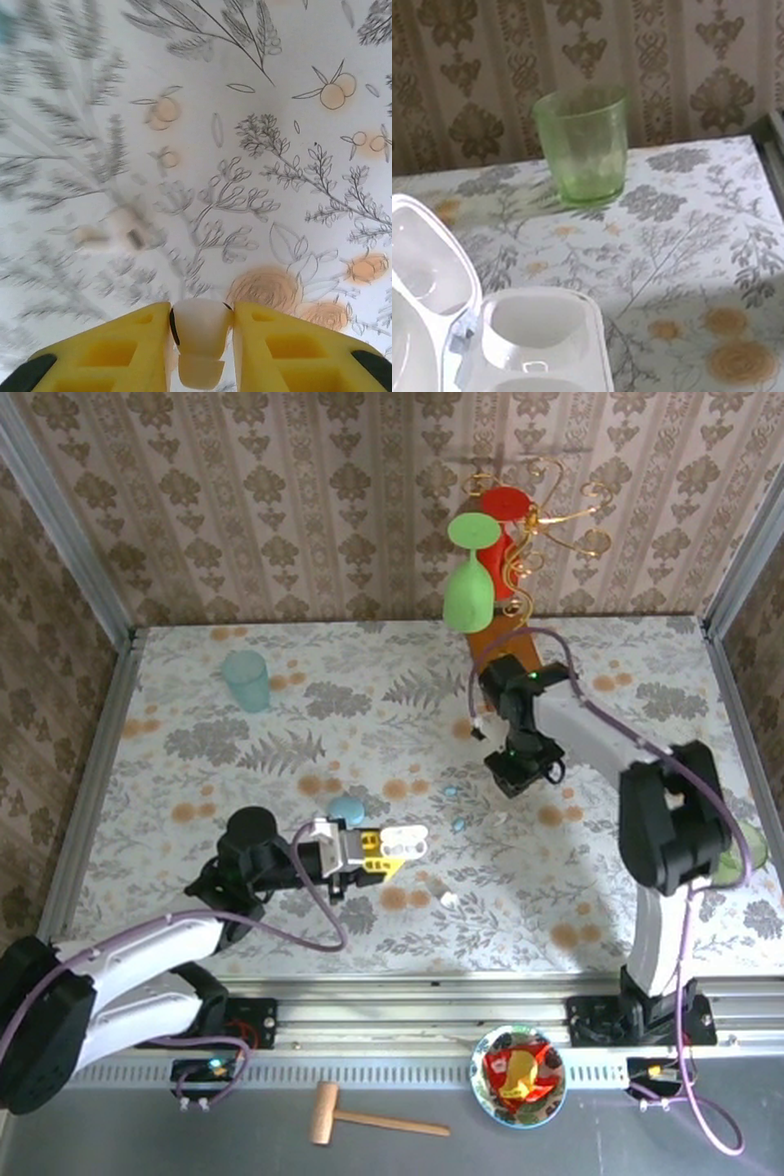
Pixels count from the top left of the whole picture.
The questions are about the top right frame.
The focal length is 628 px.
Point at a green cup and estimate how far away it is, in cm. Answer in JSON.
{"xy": [584, 142], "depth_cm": 53.2}
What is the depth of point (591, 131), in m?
0.53
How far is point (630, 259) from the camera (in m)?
0.49
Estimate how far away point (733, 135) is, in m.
0.70
